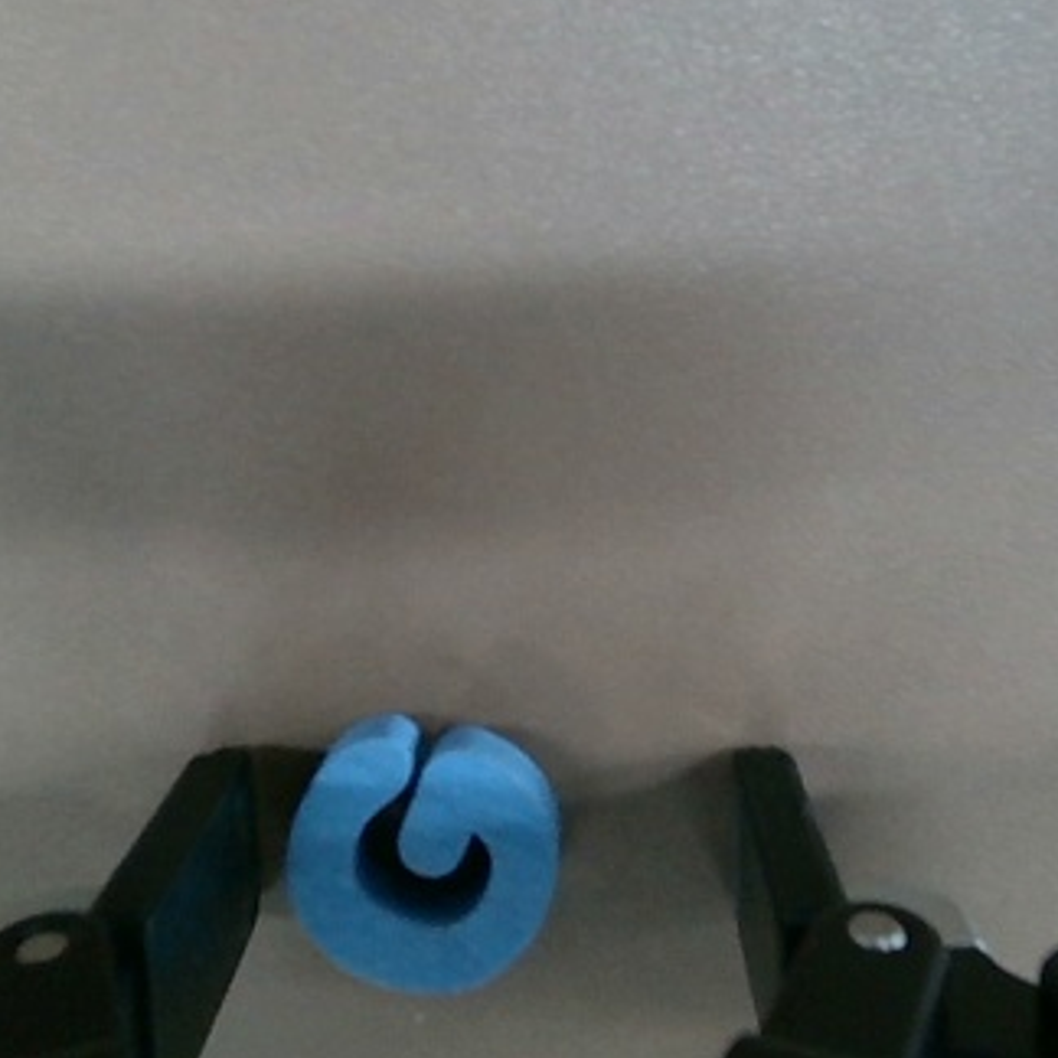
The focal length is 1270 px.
is the round blue letter thinner than 1 cm across
Reply YES or NO.
=> NO
